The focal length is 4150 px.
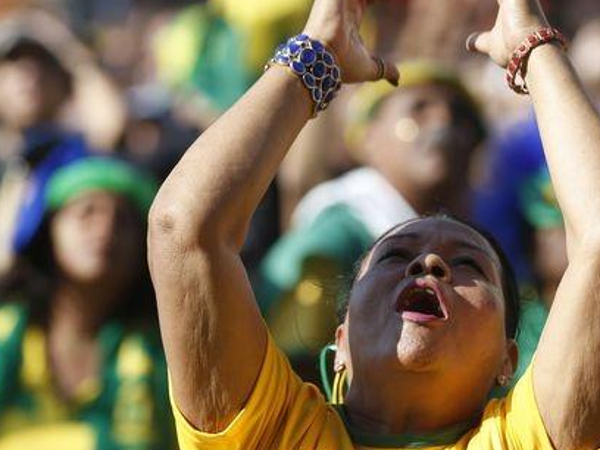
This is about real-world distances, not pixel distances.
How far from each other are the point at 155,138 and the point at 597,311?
28.5ft

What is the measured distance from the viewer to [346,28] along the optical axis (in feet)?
22.1

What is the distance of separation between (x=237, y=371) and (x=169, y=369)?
121 millimetres

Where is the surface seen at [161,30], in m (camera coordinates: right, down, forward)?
(-0.76, -1.06, 22.61)

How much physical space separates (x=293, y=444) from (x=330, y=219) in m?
4.45

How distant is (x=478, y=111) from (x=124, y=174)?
3.53 ft

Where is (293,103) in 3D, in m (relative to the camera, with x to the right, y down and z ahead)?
(-0.01, -0.19, 6.53)

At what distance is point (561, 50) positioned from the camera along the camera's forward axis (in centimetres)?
650

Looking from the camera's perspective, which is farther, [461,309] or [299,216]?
[299,216]

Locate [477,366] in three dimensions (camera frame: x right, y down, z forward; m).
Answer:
(0.28, 0.23, 6.64)

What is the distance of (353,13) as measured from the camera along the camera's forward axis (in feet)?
22.6

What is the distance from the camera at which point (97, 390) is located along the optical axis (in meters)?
10.8

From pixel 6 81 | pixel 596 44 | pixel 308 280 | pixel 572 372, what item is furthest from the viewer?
pixel 596 44

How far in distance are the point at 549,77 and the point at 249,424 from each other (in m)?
0.71

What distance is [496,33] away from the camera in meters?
6.66

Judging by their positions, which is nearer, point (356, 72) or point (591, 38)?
point (356, 72)

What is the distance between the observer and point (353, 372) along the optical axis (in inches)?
265

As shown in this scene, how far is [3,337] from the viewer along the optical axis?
10.8 metres

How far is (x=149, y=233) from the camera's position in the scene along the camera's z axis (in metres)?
6.36

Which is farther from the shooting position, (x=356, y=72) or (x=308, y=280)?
(x=308, y=280)

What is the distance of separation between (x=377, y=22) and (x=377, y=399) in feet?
39.4

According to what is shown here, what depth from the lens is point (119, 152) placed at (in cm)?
1398

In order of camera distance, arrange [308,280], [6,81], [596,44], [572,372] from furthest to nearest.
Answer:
[596,44]
[6,81]
[308,280]
[572,372]
